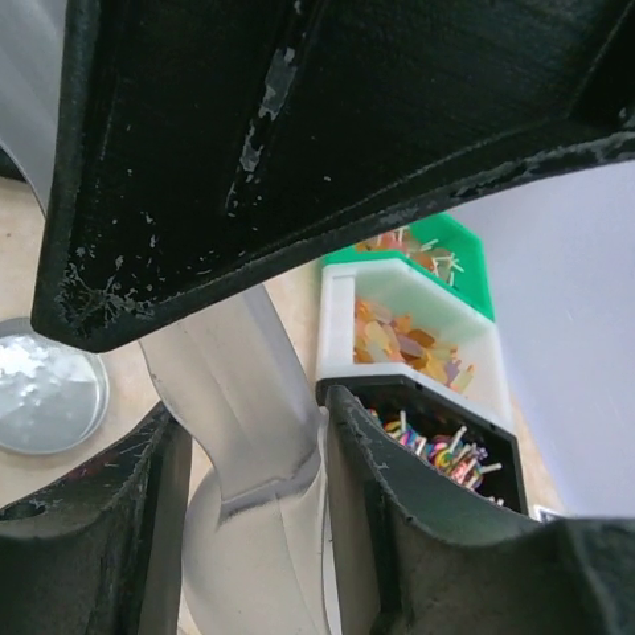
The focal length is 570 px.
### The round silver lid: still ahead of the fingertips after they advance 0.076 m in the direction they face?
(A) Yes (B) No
(A) Yes

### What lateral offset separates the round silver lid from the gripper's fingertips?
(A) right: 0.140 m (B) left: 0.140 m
(B) left: 0.140 m

